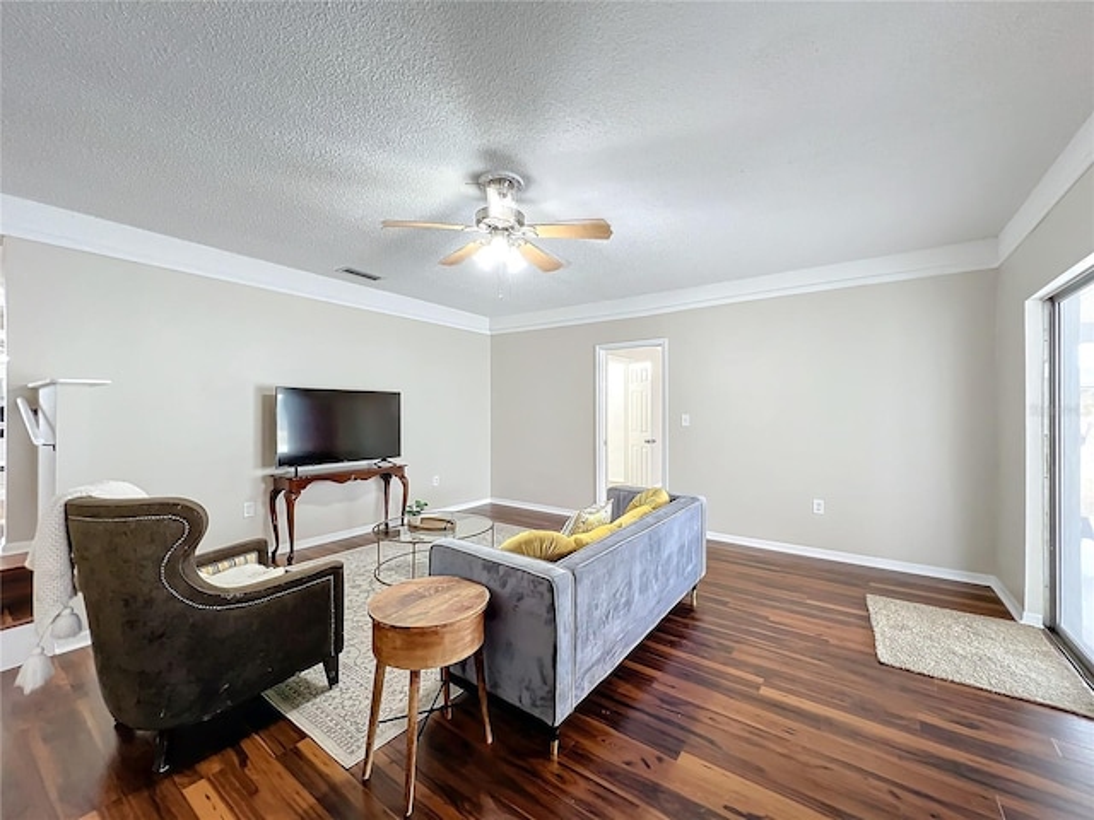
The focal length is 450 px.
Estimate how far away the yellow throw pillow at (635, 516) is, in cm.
251.2
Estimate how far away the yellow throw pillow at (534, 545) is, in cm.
197.3
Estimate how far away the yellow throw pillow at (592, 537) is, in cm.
214.0
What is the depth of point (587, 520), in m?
2.446
